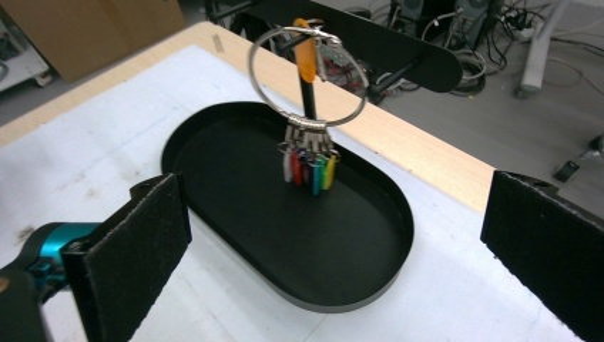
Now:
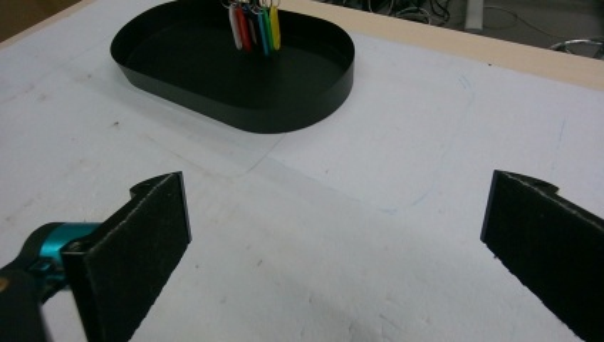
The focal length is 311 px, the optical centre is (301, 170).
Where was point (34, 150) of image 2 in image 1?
hidden
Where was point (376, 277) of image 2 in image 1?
out of view
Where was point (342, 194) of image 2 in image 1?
out of view
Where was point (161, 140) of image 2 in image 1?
[199, 288]
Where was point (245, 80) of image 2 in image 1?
[292, 222]
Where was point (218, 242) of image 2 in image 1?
out of view
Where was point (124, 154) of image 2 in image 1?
[161, 299]
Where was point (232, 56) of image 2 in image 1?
[281, 181]
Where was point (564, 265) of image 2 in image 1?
on the gripper
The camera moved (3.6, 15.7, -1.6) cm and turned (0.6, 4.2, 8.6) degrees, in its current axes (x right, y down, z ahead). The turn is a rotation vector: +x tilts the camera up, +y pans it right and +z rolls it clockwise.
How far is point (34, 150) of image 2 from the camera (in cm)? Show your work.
Match in image 1: hidden, so can't triangulate
Estimated depth ≈ 30.9 cm
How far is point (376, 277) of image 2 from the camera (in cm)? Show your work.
Match in image 1: out of view, so can't triangulate
Estimated depth ≈ 19.8 cm
